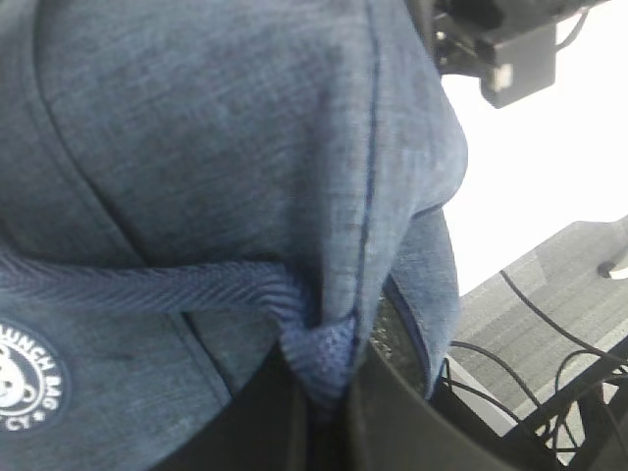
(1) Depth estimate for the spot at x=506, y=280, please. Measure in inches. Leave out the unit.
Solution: 51.7
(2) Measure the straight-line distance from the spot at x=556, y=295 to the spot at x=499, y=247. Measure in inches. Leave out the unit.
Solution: 44.0
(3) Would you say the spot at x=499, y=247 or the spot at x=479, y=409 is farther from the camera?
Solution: spot at x=479, y=409
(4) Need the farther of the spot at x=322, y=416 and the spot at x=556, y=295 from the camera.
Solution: spot at x=556, y=295
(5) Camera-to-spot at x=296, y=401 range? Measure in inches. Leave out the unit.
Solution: 3.1
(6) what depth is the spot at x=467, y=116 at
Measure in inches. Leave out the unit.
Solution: 15.4
